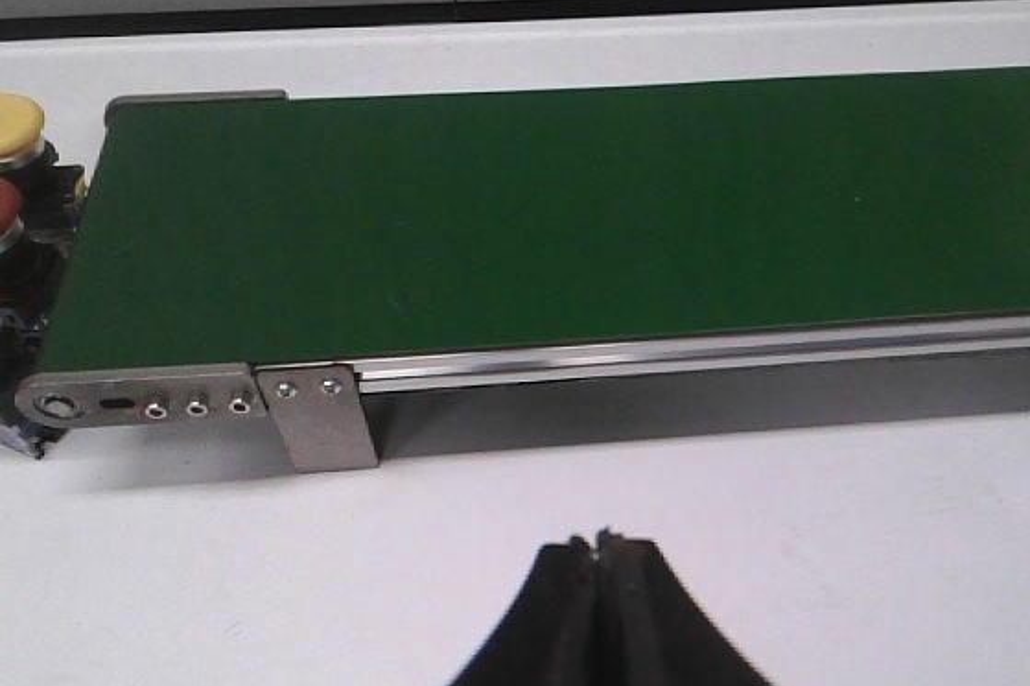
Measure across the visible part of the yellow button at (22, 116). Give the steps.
Physical size ≈ 2.4 cm
Edges: (22, 96), (22, 153)
Size in pixels = 153 - 96 = 57 px
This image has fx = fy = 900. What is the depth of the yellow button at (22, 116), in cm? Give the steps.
Distance = focal length × physical size / size in pixels = 900 × 2.4 / 57 = 37.9 cm
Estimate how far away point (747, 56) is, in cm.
55.3
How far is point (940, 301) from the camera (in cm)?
35.2
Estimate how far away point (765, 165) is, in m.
0.40
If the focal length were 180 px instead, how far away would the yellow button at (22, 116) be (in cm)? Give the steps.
Distance = focal length × physical size / size in pixels = 180 × 2.4 / 57 = 7.6 cm
